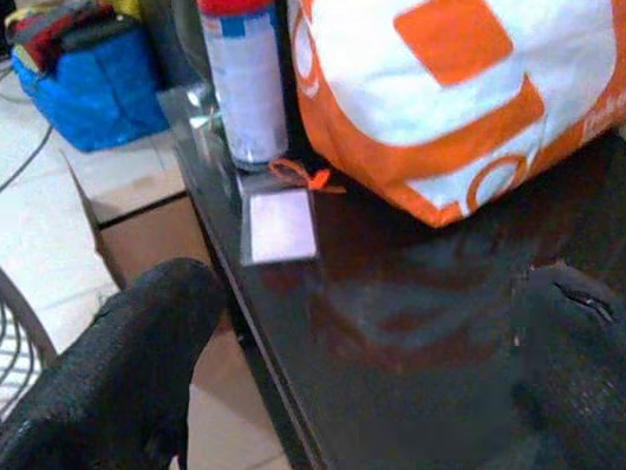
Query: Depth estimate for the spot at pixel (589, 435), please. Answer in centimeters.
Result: Depth: 7.0cm.
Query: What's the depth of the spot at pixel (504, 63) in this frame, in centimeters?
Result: The camera is 30.7cm from the spot at pixel (504, 63).
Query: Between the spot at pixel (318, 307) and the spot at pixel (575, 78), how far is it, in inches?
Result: Around 9.8in.
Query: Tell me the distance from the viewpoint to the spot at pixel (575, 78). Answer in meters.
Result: 0.339m from the camera.
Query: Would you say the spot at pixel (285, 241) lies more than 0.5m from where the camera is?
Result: No
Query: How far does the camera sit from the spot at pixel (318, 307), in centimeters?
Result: Looks like 35.9cm.
